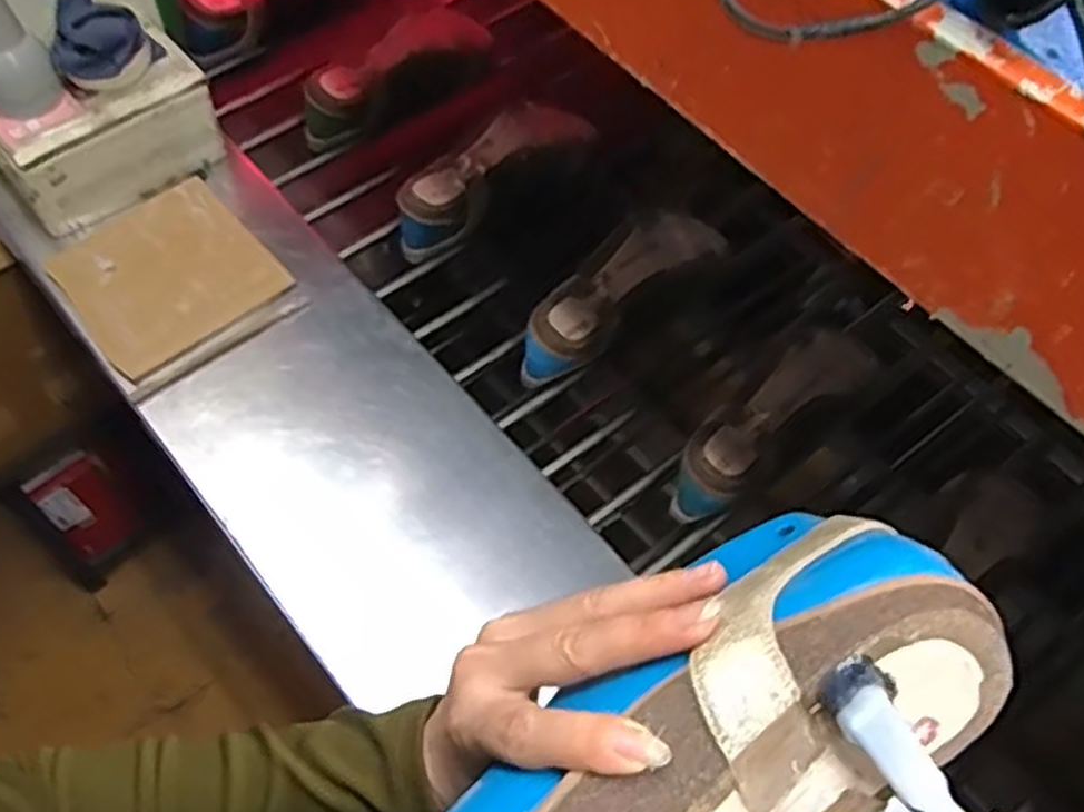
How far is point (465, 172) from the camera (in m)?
0.89
